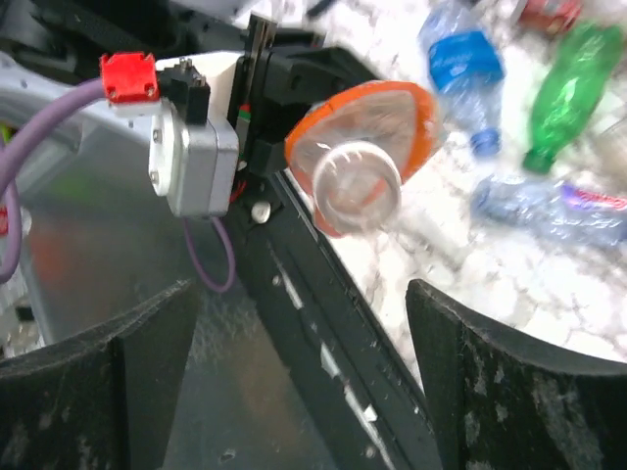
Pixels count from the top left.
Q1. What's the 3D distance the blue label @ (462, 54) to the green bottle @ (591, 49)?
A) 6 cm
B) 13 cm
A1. B) 13 cm

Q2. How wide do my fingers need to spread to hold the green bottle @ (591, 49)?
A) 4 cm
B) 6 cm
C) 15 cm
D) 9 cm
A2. B) 6 cm

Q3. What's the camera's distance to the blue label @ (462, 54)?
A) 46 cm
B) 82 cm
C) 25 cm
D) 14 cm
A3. A) 46 cm

